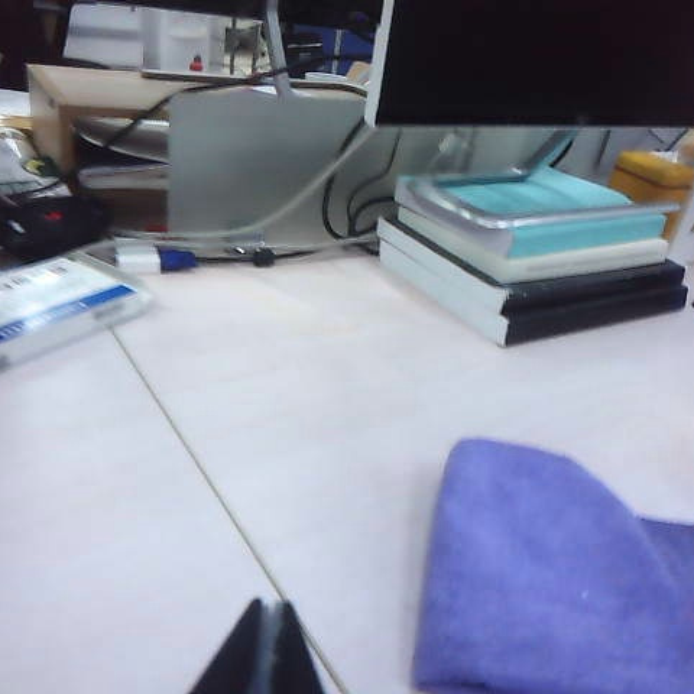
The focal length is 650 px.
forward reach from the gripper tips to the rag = 18.5 centimeters
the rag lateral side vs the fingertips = right
